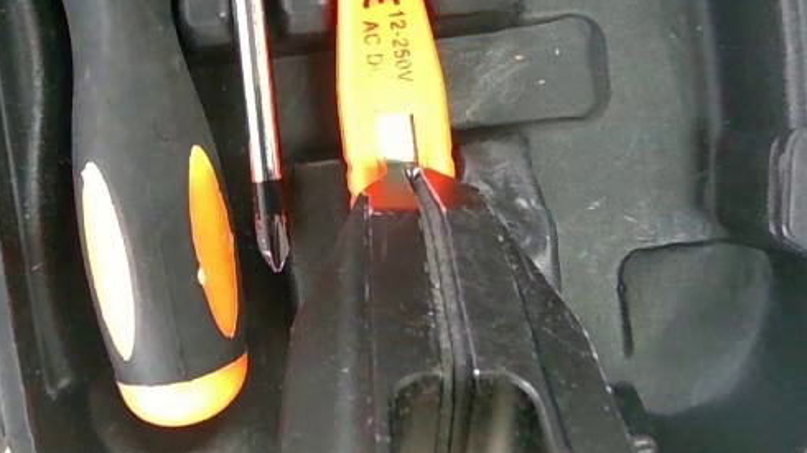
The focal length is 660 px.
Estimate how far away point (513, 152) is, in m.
0.105
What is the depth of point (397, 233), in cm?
7.9
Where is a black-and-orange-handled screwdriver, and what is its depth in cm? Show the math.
Location: (150, 201)
Edges: (72, 102), (191, 82)
Span in the image = √((191 - 72)² + (102 - 82)²) = 121 px
Real span ≈ 1.8 cm
Depth = focal length · real span / span in the image = 660 · 1.8 / 121 = 9.8 cm
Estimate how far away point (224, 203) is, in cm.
10.6
